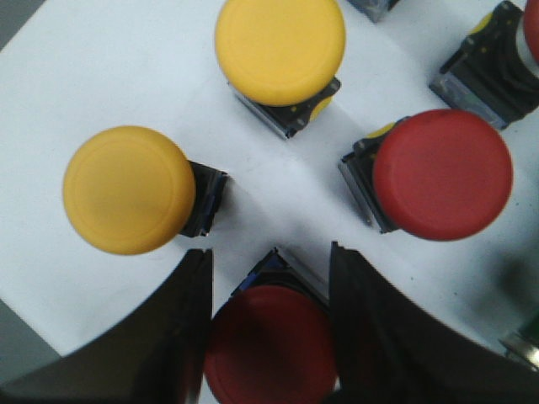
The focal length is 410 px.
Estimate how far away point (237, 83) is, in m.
0.120
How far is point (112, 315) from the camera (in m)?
0.191
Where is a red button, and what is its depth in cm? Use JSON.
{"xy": [442, 174], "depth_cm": 11.6}
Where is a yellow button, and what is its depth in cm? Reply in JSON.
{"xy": [130, 178], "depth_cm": 12.1}
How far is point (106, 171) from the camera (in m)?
0.121
